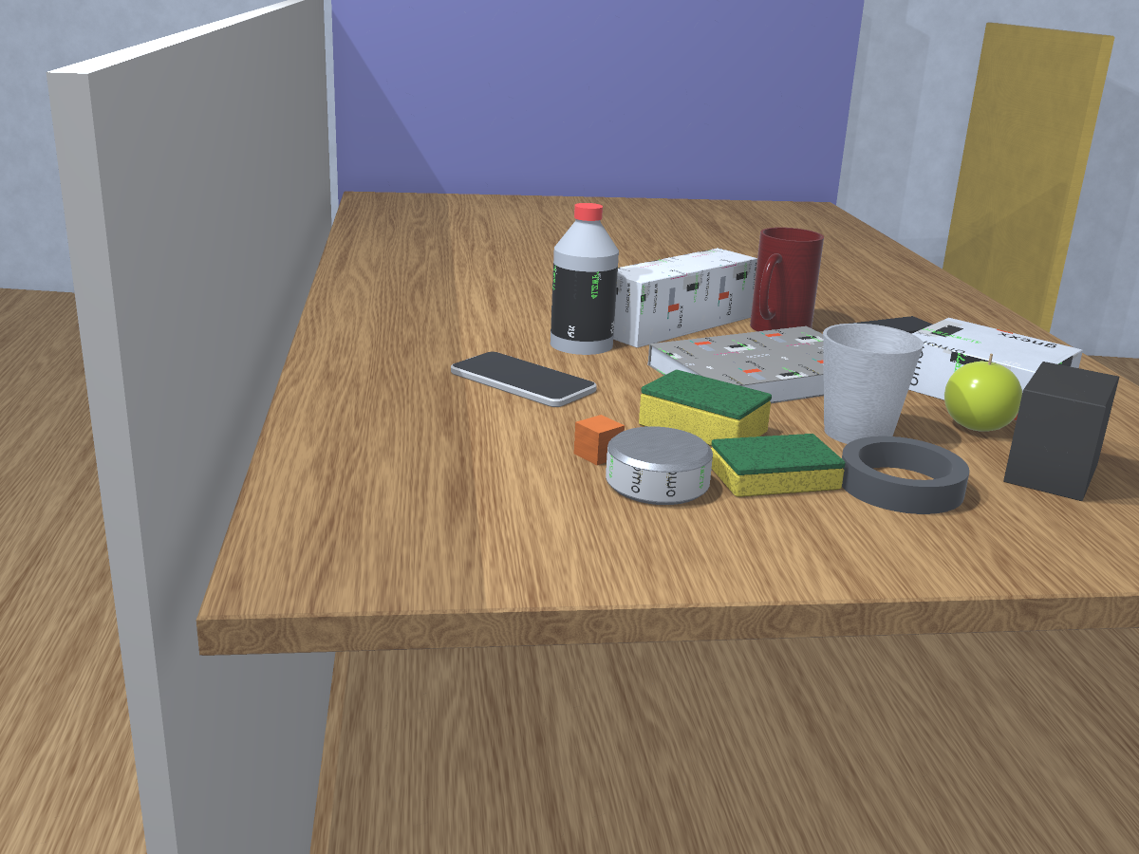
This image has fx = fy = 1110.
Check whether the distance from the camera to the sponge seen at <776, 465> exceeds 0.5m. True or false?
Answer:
true
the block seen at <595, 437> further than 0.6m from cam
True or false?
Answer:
true
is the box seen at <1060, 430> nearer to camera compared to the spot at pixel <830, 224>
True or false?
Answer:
true
